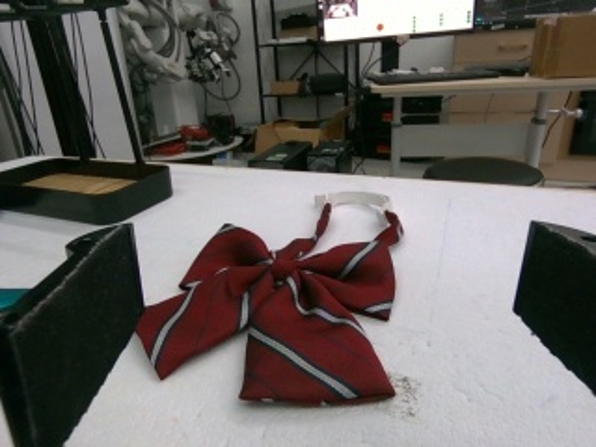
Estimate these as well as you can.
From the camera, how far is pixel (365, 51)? The estimated depth of pixel (365, 51) from the camera is 3.03 metres.
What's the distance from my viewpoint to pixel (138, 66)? In camera coordinates, pixel (138, 66) has a depth of 2.77 metres.
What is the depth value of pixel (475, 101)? From where the picture was taken, pixel (475, 101) is about 2.29 metres away.
